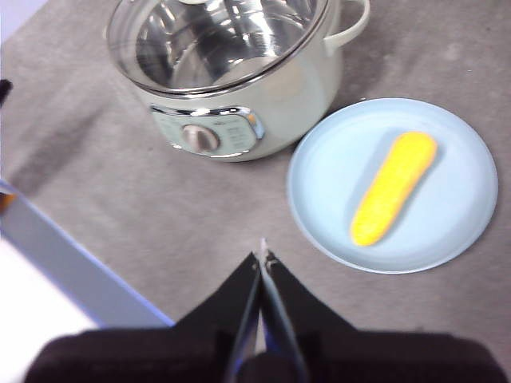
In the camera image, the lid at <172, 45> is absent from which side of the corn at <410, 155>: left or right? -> right
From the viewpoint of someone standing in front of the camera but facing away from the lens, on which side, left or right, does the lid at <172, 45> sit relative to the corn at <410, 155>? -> left
